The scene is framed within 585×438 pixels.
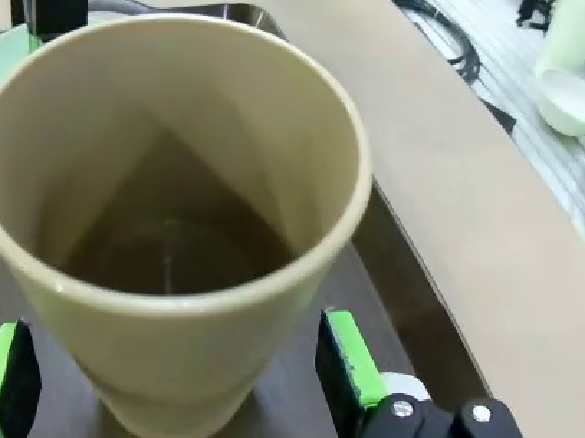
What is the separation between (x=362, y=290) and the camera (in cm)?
28.4

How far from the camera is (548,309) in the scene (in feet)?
0.991

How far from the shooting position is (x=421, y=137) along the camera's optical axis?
377mm

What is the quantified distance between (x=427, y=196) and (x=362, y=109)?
0.285 ft

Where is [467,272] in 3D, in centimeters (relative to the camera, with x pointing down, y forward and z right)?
(3.3, 31.0, 10.8)

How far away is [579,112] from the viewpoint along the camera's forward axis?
622 millimetres

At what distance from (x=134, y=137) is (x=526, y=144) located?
59.2cm

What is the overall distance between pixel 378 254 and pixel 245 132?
154 mm

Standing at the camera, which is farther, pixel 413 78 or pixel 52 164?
pixel 413 78

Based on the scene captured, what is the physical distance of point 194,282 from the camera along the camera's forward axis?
21.6 cm

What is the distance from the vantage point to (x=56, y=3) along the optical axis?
22.0 centimetres

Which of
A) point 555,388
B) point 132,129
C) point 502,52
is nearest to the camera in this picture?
point 132,129

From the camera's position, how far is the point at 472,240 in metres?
0.326

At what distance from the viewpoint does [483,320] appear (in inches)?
11.42

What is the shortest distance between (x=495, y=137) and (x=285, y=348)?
0.821ft

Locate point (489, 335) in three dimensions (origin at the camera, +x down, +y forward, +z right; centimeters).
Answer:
(6.8, 28.5, 11.5)

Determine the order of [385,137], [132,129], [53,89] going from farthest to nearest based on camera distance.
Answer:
[385,137] → [132,129] → [53,89]

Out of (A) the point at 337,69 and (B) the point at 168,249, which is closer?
(B) the point at 168,249

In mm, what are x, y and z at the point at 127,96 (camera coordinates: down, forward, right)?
(-36, 145, -48)

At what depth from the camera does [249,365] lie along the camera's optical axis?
0.413ft

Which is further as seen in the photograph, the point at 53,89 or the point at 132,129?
the point at 132,129

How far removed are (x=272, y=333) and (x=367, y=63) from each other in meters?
0.354

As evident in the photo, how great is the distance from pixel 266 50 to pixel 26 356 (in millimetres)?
102
